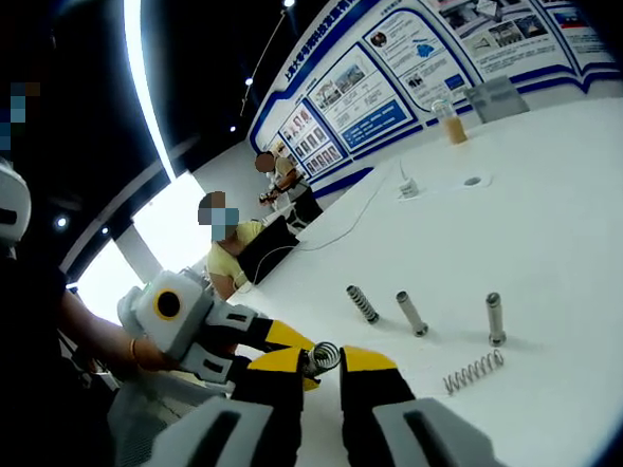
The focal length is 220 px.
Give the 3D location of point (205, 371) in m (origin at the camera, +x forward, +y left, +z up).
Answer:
(0.142, 0.089, -0.111)

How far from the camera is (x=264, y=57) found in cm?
244.2

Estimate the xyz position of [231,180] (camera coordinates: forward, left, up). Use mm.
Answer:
(4594, 1775, 1183)

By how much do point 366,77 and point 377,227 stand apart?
223.7cm

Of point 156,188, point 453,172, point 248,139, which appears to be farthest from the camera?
point 248,139

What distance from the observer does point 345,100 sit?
7.686ft

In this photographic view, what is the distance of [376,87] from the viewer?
193.2 centimetres

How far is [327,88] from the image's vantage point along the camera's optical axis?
7.746 feet

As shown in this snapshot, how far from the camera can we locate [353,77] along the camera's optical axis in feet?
6.616

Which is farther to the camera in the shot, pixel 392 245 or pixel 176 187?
pixel 176 187

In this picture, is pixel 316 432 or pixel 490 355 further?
pixel 316 432

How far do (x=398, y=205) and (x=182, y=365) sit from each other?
1.742 ft

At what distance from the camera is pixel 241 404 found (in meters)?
0.050

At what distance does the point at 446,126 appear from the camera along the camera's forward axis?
621 millimetres

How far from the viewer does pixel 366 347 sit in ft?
0.740

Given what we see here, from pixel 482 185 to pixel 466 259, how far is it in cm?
21.2

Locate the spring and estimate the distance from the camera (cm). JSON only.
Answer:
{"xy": [322, 355], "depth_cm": 10.5}

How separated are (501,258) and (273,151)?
457.1 cm
